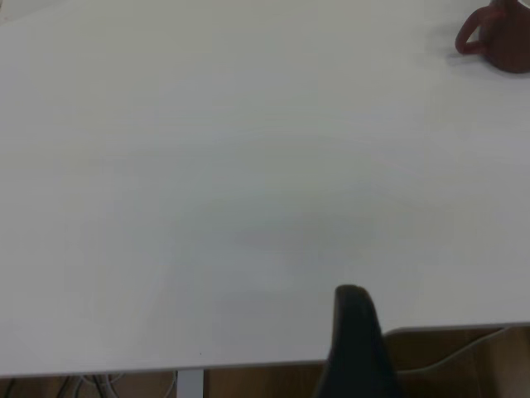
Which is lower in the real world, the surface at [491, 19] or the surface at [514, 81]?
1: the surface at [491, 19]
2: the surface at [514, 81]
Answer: 2
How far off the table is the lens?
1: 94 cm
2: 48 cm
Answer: 2
